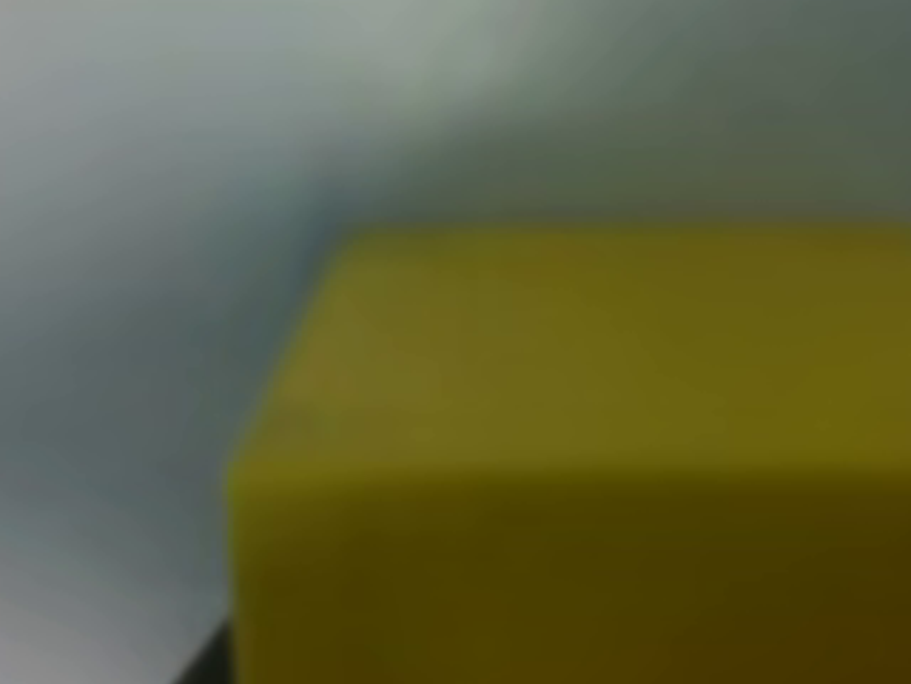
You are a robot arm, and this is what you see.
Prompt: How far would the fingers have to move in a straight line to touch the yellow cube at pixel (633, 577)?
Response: 32 mm away.

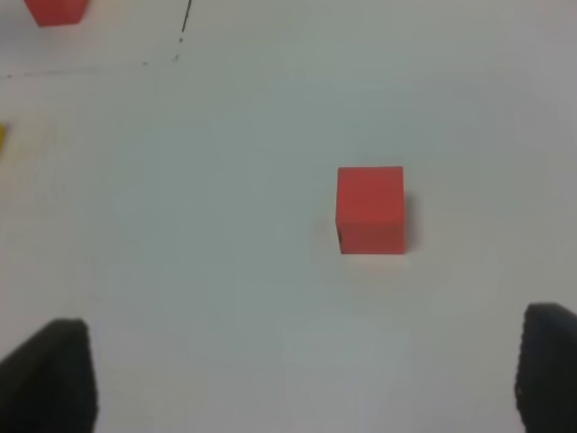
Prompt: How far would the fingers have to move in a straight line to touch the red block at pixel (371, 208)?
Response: 262 mm away.

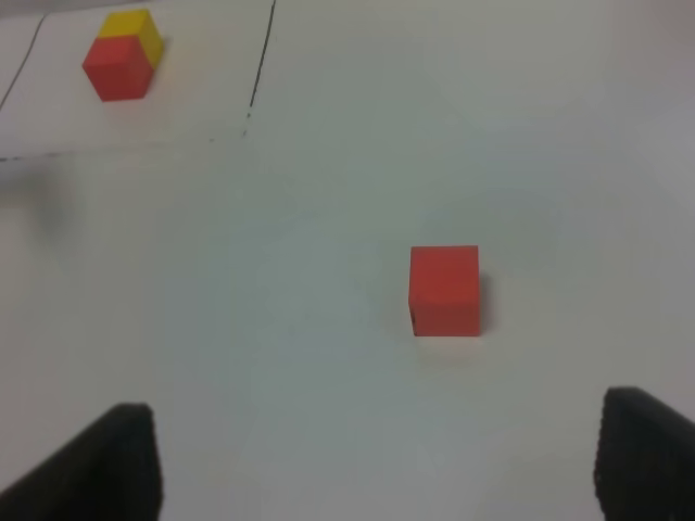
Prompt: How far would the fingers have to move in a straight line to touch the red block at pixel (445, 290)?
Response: 261 mm away.

